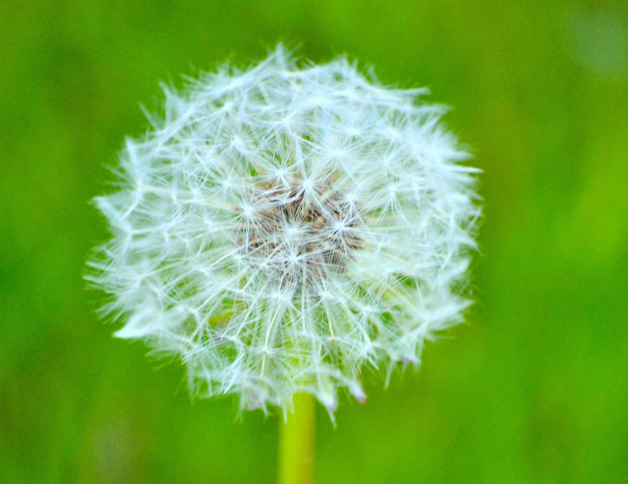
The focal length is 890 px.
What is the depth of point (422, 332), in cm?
10.1
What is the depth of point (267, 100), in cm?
10.2
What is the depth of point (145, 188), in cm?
10.2
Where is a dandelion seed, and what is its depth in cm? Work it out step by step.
Position in the image: (289, 231)
Edges: (92, 278), (472, 187)
Apparent span = √((472 - 92)² + (278 - 187)²) = 391 px
True span ≈ 4.4 cm
Distance = focal length · true span / apparent span = 890 · 4.4 / 391 = 10.0 cm
